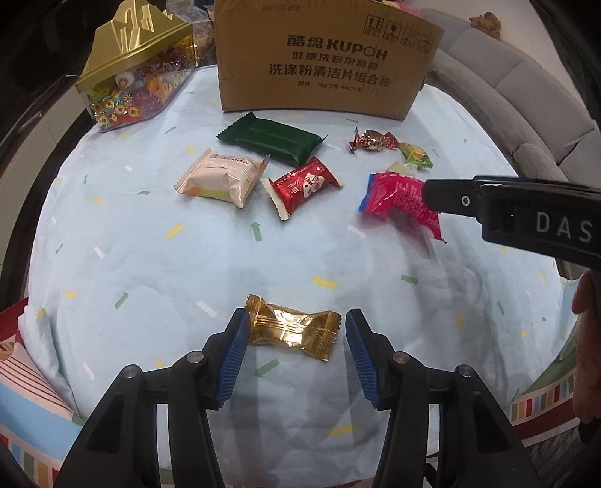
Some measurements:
Prompt: Calculate the distance from the red packet at x=304, y=184 to the red-gold twisted candy at x=371, y=140.
Response: About 98 millimeters, straight-line.

Prompt: Which is nearer in depth, the green-yellow candy at x=415, y=155 or point x=231, y=176?
Response: The closer one is point x=231, y=176.

Prompt: In this picture, how far from the camera is the beige packet at x=222, y=178?
Response: Maybe 147 millimeters.

Prompt: Tell me how much more distant the red-gold twisted candy at x=371, y=140 is than the light blue cloth at x=150, y=255.
Response: 54 millimeters more distance.

Prompt: What's the range from the camera to point x=262, y=216?
Response: 164 millimeters, roughly.

